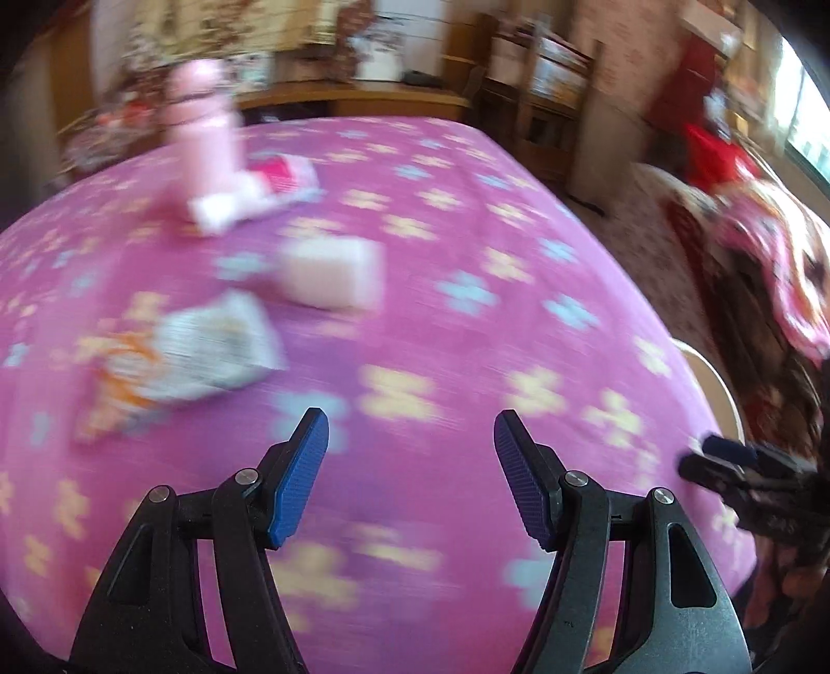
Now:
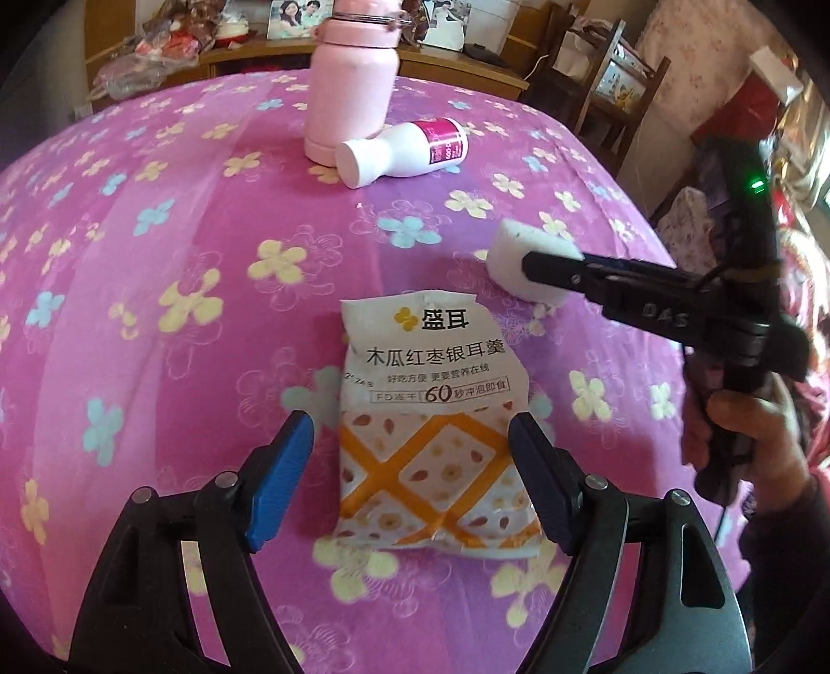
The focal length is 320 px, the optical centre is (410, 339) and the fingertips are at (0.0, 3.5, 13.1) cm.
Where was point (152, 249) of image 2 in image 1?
[78, 307]
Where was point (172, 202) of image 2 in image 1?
[97, 269]
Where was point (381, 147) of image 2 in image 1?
[224, 198]
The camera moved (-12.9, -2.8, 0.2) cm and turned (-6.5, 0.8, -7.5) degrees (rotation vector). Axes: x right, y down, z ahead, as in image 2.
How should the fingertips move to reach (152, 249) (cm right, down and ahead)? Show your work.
Match in image 1: (78, 307)
Lens distortion: too large to triangulate
Depth: about 16.4 cm
Right of the camera: about -18.2 cm
Down from the camera: about -6.4 cm
Offset = (right, down, depth) - fingertips = (-18.2, -6.4, 16.4) - (0.0, 3.5, 13.1) = (-18.2, -9.9, 3.3) cm
Between the fingers? no
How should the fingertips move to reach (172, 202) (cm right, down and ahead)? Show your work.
Match in image 1: (97, 269)
Lens distortion: too large to triangulate
Depth: about 18.8 cm
Right of the camera: about -19.3 cm
Down from the camera: about -11.1 cm
Offset = (right, down, depth) - fingertips = (-19.3, -11.1, 18.8) - (0.0, 3.5, 13.1) = (-19.3, -14.6, 5.7) cm
Between the fingers? no
